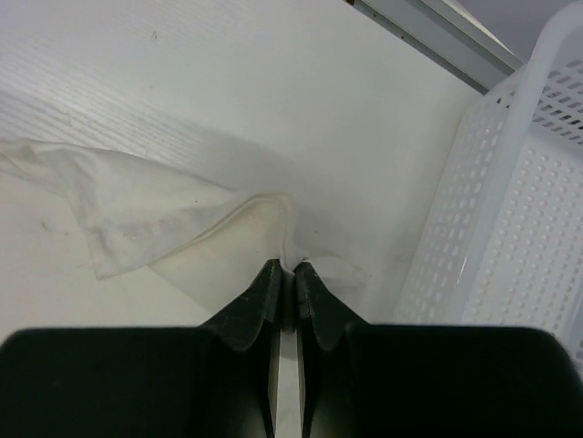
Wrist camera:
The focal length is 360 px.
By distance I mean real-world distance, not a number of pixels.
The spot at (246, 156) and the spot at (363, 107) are ninety-nine millimetres apart.
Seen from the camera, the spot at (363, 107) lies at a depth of two hundred seventy-six millimetres.
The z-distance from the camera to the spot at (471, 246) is one hundred ninety-two millimetres.
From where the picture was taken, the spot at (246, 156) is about two hundred fifty-seven millimetres away.
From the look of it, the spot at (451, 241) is two hundred forty millimetres from the camera.
